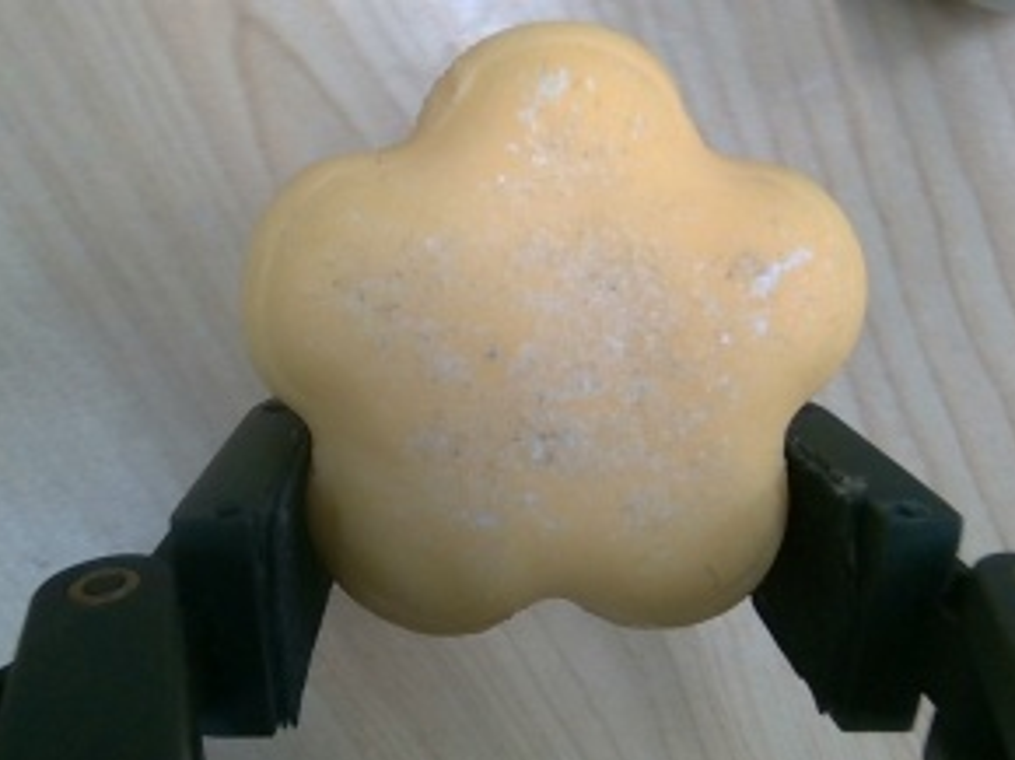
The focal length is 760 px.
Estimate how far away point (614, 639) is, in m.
0.14
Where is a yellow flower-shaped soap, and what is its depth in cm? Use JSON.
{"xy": [554, 292], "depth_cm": 6.9}
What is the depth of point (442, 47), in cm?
11.9
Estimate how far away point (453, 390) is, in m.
0.07
